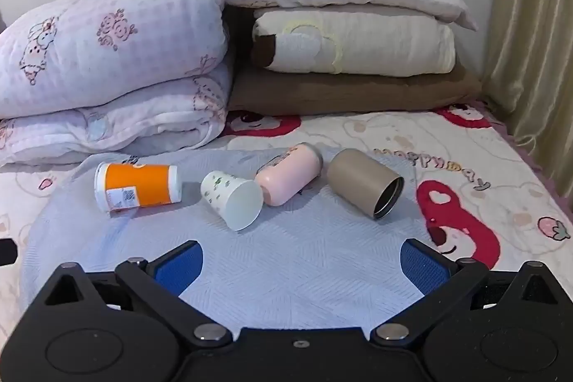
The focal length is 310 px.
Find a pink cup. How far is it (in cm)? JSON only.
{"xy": [287, 175], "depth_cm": 43.8}
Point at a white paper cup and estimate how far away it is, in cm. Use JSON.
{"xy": [236, 198], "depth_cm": 39.5}
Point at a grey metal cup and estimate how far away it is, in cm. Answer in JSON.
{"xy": [358, 177], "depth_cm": 42.6}
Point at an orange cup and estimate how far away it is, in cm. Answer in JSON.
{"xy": [121, 185], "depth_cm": 39.7}
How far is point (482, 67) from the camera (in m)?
1.107
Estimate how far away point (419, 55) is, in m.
0.617
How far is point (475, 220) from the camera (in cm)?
46.1
